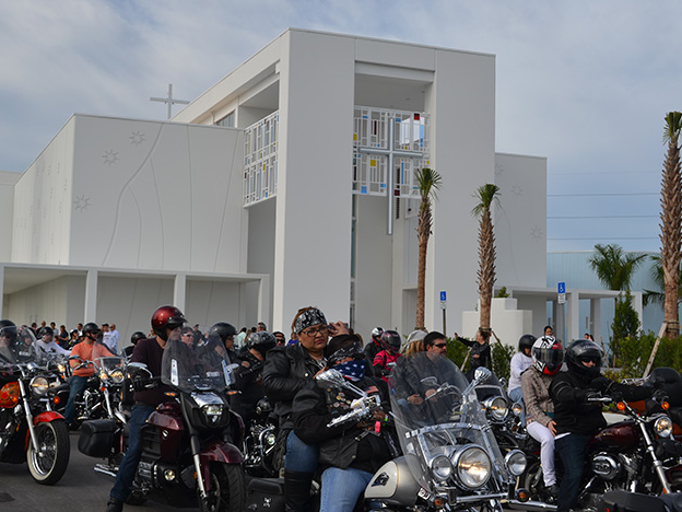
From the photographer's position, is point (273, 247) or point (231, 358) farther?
point (273, 247)

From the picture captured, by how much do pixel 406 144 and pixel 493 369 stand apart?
1723cm

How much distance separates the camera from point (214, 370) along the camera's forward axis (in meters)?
7.85

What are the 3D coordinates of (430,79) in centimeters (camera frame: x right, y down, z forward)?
(371, -736, 3787)

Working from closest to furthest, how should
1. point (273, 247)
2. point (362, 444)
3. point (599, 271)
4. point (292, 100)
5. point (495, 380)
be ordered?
1. point (362, 444)
2. point (495, 380)
3. point (292, 100)
4. point (273, 247)
5. point (599, 271)

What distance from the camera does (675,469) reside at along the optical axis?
24.6 feet

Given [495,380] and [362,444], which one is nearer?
[362,444]

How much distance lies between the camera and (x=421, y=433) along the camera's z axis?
16.8ft

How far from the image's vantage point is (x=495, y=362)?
76.7 feet

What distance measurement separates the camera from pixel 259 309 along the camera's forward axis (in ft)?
123

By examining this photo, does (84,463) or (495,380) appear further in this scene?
(84,463)

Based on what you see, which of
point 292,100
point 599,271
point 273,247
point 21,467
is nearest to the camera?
point 21,467

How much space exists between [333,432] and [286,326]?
1162 inches

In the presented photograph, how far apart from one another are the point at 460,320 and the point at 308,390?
103 ft

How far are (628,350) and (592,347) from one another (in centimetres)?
1113

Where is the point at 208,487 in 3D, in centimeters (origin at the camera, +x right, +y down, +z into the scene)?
(-107, 187, 731)

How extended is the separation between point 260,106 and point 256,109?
29cm

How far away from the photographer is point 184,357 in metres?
7.71

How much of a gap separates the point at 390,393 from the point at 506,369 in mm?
18360

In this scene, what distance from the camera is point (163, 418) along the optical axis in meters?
7.70

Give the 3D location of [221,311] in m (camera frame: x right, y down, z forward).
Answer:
(-5.43, 2.50, 40.99)

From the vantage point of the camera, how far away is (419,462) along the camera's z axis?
5.06 m

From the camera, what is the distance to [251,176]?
3940cm
